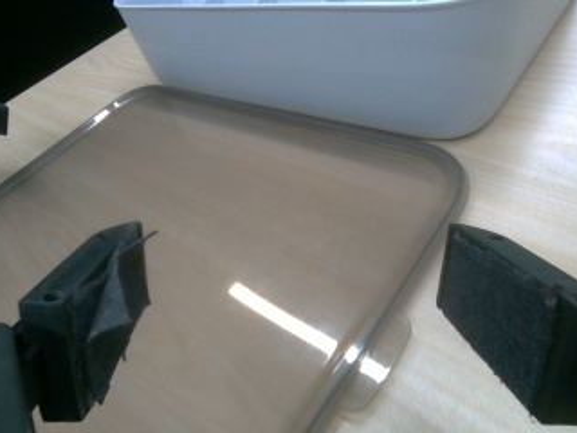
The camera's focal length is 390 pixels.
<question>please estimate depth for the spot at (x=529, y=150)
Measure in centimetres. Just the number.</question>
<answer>20.9</answer>
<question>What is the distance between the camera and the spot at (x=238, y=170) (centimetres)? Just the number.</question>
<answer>25.2</answer>
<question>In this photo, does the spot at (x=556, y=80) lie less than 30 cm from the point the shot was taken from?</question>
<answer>yes</answer>
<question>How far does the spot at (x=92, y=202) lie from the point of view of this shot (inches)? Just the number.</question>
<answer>10.5</answer>
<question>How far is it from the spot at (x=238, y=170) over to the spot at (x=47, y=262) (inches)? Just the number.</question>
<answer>5.3</answer>
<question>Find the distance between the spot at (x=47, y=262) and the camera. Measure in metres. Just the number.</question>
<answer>0.237</answer>
